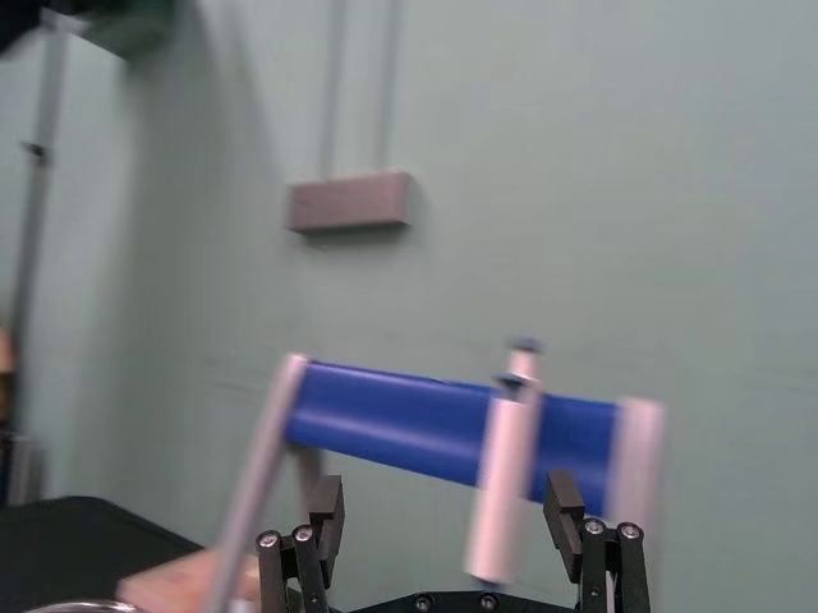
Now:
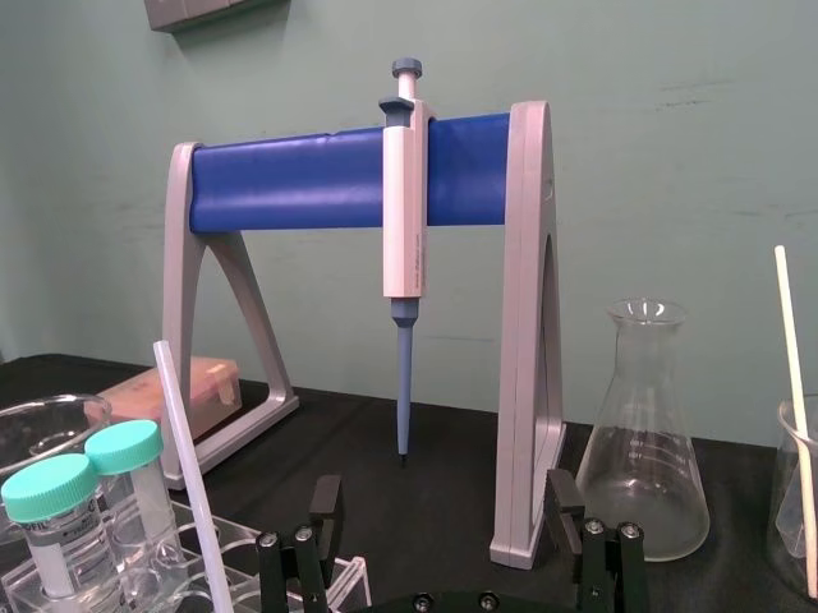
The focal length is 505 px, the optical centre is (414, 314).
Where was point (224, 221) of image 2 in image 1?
[319, 438]
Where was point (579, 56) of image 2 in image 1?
[669, 323]
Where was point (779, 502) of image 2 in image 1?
out of view
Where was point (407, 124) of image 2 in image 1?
[521, 400]
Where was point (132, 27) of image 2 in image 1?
[270, 223]
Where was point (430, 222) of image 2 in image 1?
[525, 495]
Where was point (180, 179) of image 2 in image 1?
[289, 388]
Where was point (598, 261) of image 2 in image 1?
[679, 529]
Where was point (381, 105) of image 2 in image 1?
[498, 380]
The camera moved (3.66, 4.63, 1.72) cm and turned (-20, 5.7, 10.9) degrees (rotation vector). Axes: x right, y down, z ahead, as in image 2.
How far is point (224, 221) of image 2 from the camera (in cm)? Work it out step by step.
Same point in image 1: (319, 438)
Lens distortion: small
Without the rotation = (319, 438) rotated by (20, -5.7, -10.9) degrees = (278, 281)
Shift in y = 281 - 221 = 60 px
Pixels from centre = 281 - 314 = -33 px
Depth = (focal length · move down - pixels from centre · move ahead) / shift = (505 · 4.63 - (-33) · 1.72) / 60 = (2338.15 - (-56.76)) / 60 = 2394.91 / 60 = 39.9 cm
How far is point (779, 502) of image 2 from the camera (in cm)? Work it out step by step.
Same point in image 1: out of view, so can't triangulate
Depth ≈ 28.3 cm
